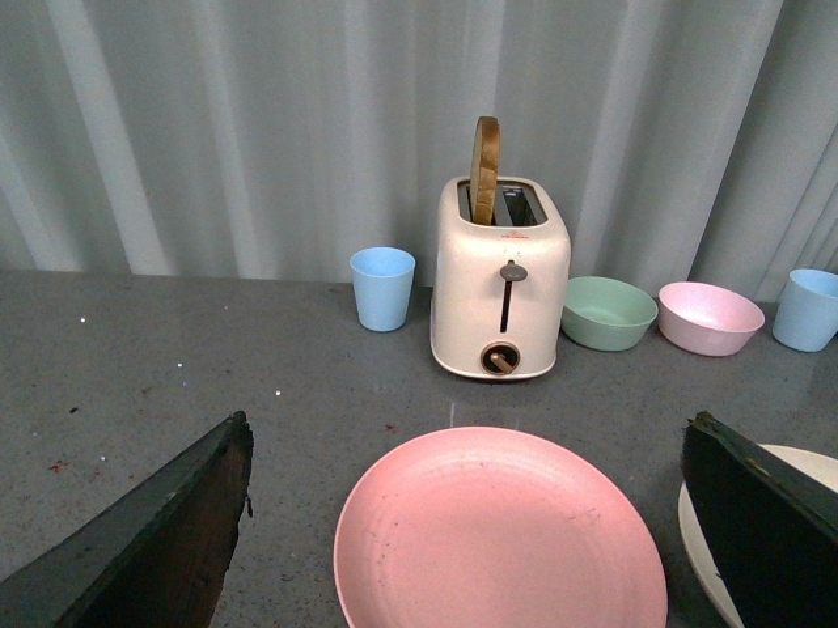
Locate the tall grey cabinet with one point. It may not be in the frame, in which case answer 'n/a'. n/a
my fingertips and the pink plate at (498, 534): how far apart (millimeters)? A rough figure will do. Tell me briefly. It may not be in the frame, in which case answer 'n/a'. I estimate 345 mm.
